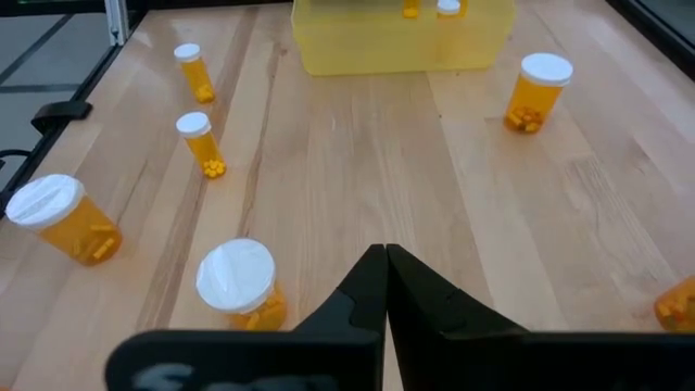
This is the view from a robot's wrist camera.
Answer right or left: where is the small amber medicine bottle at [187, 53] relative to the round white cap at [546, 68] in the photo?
Left.

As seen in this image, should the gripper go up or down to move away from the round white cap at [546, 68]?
Down.

